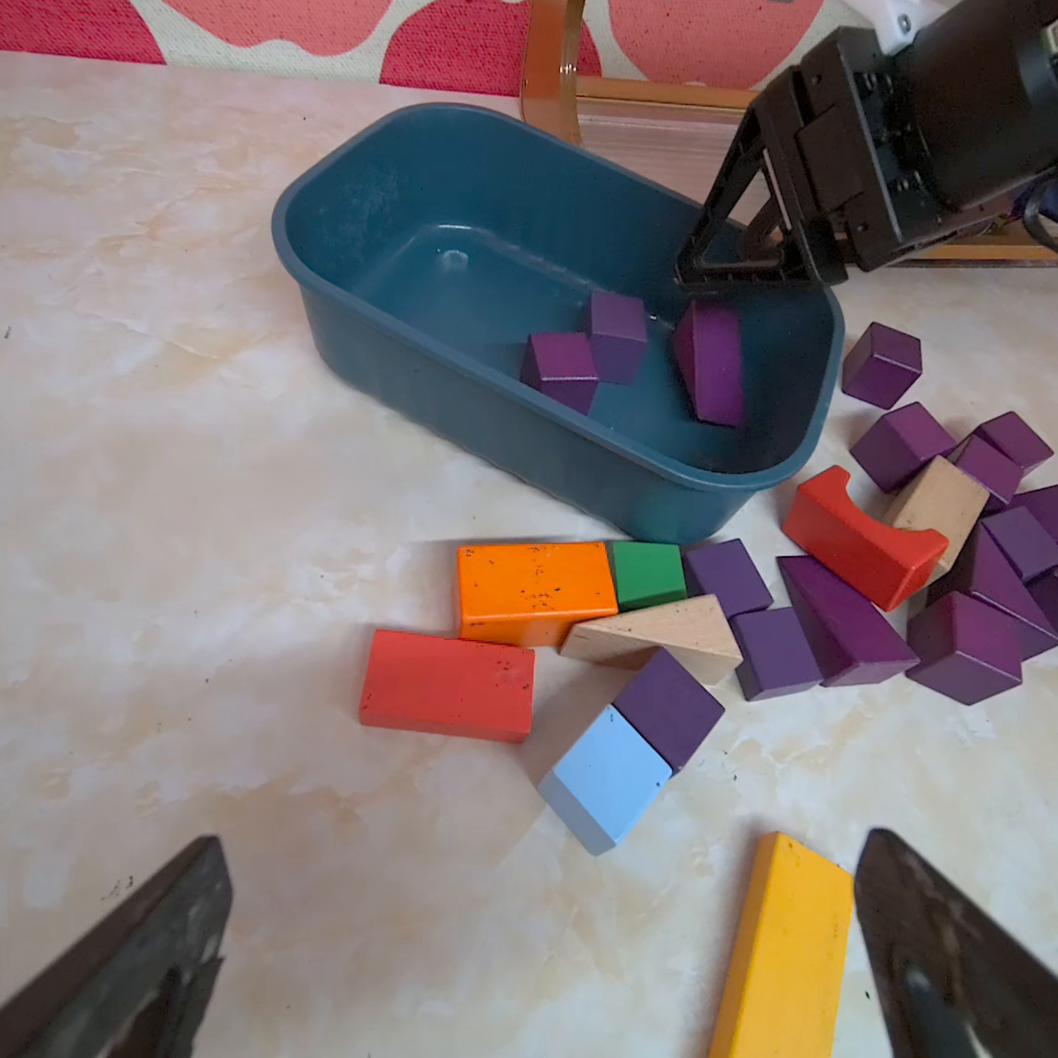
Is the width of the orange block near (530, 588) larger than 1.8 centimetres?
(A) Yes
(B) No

A

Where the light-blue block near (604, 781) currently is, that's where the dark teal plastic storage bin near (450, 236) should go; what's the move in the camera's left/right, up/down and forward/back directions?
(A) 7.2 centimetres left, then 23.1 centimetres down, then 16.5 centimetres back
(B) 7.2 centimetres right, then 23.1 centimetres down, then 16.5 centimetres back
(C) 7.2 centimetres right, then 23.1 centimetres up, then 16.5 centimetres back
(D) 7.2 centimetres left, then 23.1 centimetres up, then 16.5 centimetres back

B

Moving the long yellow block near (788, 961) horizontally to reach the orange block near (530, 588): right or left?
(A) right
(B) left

B

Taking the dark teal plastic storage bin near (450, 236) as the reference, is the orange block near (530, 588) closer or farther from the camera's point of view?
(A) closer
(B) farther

A

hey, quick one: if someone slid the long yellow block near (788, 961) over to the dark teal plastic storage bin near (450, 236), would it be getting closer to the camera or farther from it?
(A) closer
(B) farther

B

